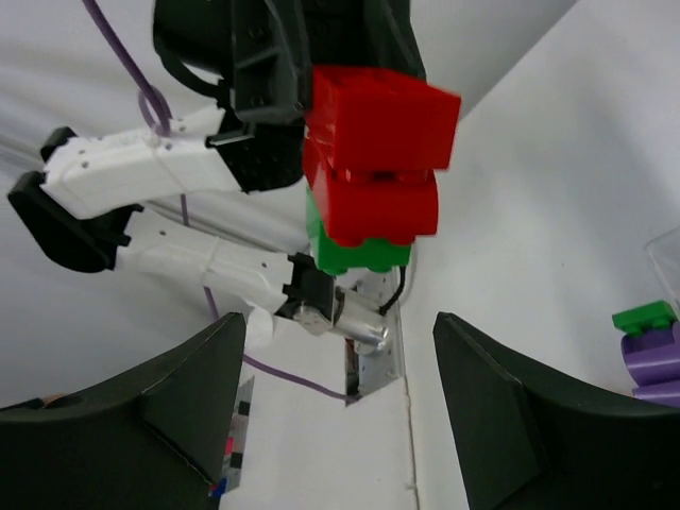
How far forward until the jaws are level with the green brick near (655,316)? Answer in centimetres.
5.8
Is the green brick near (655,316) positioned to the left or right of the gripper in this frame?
right
